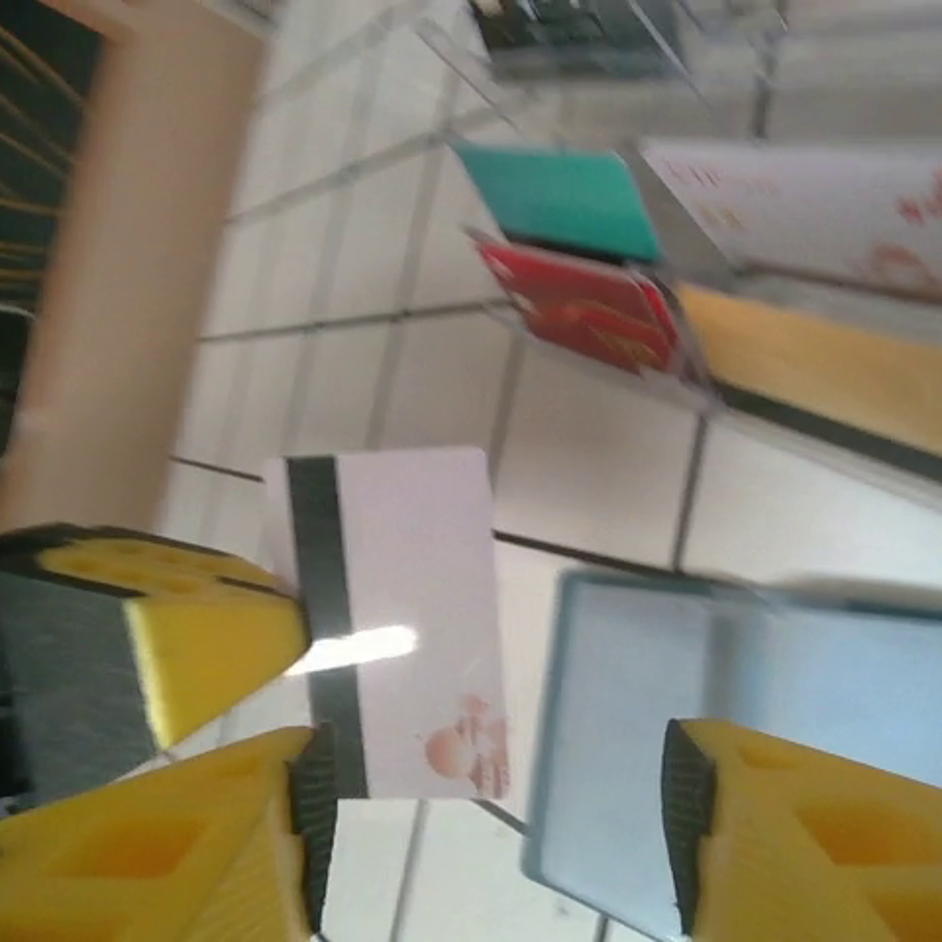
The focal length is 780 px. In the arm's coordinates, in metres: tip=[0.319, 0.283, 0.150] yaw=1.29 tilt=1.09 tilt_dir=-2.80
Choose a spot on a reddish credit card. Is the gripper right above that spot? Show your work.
Reddish credit card: pixel (585, 305)
Where the gripper would land: (927, 753)
Offset right in the image ~ -0.067 m
Offset up in the image ~ 0.137 m
Image right, in the arm's axes = (cos(yaw), sin(yaw)) = (cos(1.29), sin(1.29)) = (0.277, 0.961)
Image up, in the arm's axes = (-sin(yaw), cos(yaw)) = (-0.961, 0.277)
Move = offset right * image right + offset up * image up = -0.067 * (0.277, 0.961) + 0.137 * (-0.961, 0.277) = (-0.150, -0.026) m
Goal = tip + move = (0.319, 0.283) + (-0.150, -0.026) = (0.169, 0.257) m
Length of the move = sqrt((-0.150)**2 + (-0.026)**2) = 0.152 m
Lined up (within 0.02 m)? 0.152 >= 0.02, so no
